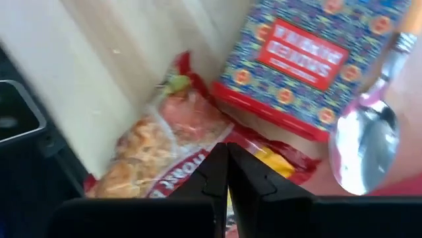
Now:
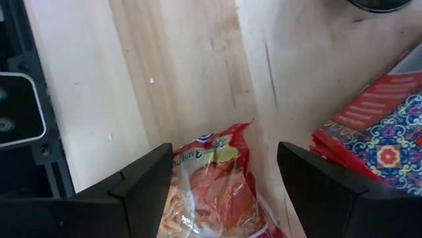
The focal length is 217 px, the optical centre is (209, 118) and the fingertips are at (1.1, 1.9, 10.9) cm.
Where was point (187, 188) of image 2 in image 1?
[159, 119]
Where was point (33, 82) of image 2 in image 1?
[15, 84]
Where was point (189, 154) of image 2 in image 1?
[156, 95]
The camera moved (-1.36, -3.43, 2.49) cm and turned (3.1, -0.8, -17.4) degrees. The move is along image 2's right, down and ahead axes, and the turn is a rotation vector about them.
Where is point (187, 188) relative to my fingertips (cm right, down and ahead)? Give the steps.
Match in image 1: (159, 119)
Lens distortion: small
With the camera's turn undone = (159, 119) rotated by (-3.1, 0.8, 17.4) degrees = (162, 116)
Parallax in y = 116 - 188 = -72 px
Pixels from centre = 116 - 118 = -2 px
Depth = (focal length · move down - pixels from centre · move ahead) / parallax = (217 · (-3.43) - (-2) · 2.49) / (-72) = (-744.31 - (-4.98)) / (-72) = -739.33 / (-72) = 10.3 cm
Right of the camera = (x - centre x) · depth / focal length = (187 - 209) · 10.3 / 217 = -1.0 cm
Down from the camera = (y - centre y) · depth / focal length = (188 - 118) · 10.3 / 217 = 3.3 cm
Offset = (right, down, depth) - fingertips = (-1.0, 3.3, 10.3) - (1.1, 1.9, 10.9) = (-2.1, 1.4, -0.6) cm
Is that point where the fingertips would close? maybe
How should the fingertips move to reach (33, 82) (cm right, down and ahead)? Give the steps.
Match in image 1: (15, 84)
Lens distortion: small
With the camera's turn undone = (15, 84) rotated by (-3.1, 0.8, 17.4) degrees = (40, 42)
Parallax in y = 42 - 82 = -40 px
Pixels from centre = 42 - 118 = -76 px
Depth = (focal length · move down - pixels from centre · move ahead) / parallax = (217 · (-3.43) - (-76) · 2.49) / (-40) = (-744.31 - (-189.24)) / (-40) = -555.07 / (-40) = 13.9 cm
Right of the camera ≈ -11.5 cm
Down from the camera ≈ -2.3 cm
Offset = (right, down, depth) - fingertips = (-11.5, -2.3, 13.9) - (1.1, 1.9, 10.9) = (-12.6, -4.2, 3.0) cm
Is that point where the fingertips would close? no
